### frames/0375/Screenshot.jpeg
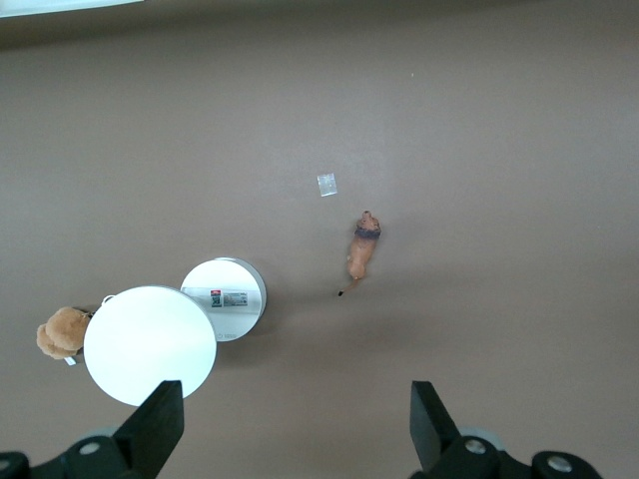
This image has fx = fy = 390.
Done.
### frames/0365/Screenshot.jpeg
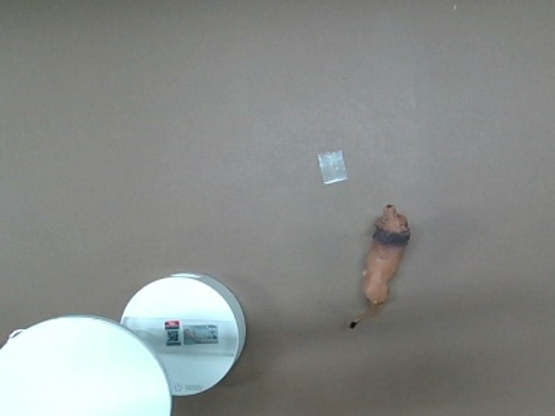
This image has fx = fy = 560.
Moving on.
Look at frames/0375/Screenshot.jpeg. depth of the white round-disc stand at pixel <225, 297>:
0.546 meters
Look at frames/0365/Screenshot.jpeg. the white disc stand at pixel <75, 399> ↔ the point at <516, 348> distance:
0.408 meters
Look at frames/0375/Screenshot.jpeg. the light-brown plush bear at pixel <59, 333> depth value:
0.547 meters
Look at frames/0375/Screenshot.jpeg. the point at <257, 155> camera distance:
0.555 meters
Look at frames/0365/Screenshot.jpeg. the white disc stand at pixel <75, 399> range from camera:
0.367 meters
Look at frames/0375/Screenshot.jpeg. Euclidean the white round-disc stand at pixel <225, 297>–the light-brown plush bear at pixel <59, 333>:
0.244 meters
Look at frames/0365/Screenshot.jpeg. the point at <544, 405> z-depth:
0.532 meters
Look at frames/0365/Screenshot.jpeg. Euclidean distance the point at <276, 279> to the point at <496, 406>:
0.259 meters
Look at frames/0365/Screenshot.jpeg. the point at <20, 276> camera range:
0.599 meters
